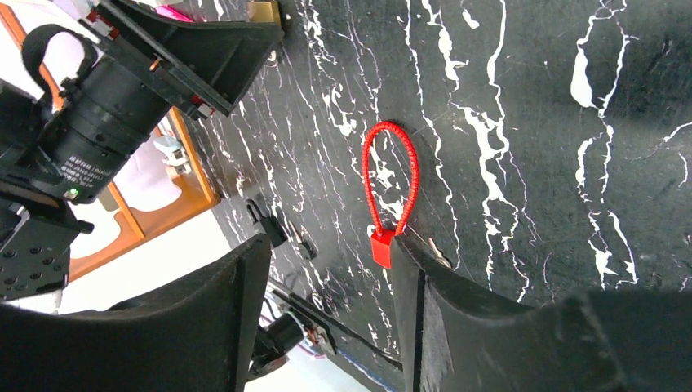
Going straight to the red lock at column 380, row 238 from the padlock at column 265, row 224, does the wrist move toward the image's left or right side? Answer in JSON.
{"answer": "right"}

If a box is put right beside the padlock on its right-hand side in the picture, is it horizontally closer to the red lock than the padlock is? Answer in JSON.
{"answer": "yes"}

In 'the red lock is ___ the camera than the padlock', which phrase, farther from or closer to, would make the sentence right? Answer in JSON.
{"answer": "closer to"}

